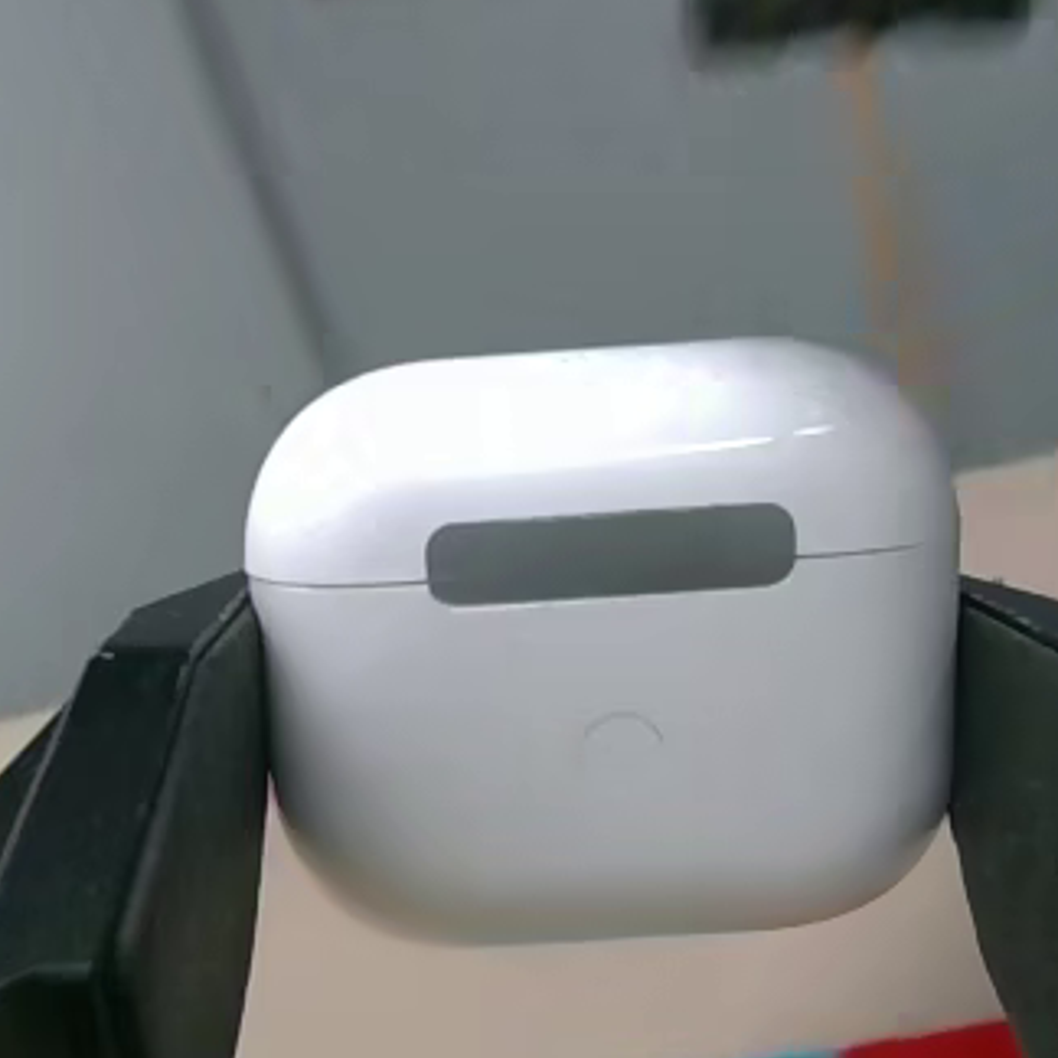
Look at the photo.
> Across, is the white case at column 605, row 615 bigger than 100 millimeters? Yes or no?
No.
